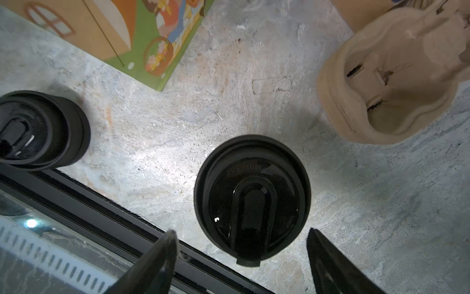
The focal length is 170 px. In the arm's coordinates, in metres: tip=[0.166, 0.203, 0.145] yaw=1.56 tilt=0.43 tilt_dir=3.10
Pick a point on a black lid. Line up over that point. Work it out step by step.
Black lid: at (252, 189)
Where the gripper would land: (239, 221)
Gap right in the picture ≈ 0.009 m
Gap up in the picture ≈ 0.021 m
Picture right, in the arm's axes = (cos(yaw), sin(yaw)) = (cos(1.56), sin(1.56)) = (0.011, 1.000)
Picture up, in the arm's axes = (-sin(yaw), cos(yaw)) = (-1.000, 0.011)
Move = gap right × picture right + gap up × picture up = 0.009 × (0.011, 1.000) + 0.021 × (-1.000, 0.011) = (-0.021, 0.009) m
Target = tip + move = (0.166, 0.203) + (-0.021, 0.009) = (0.145, 0.212) m
Length of the move = √((-0.021)² + 0.009²) = 0.023 m
Already lined up (within 0.02 m)? 0.023 ≥ 0.02, so no
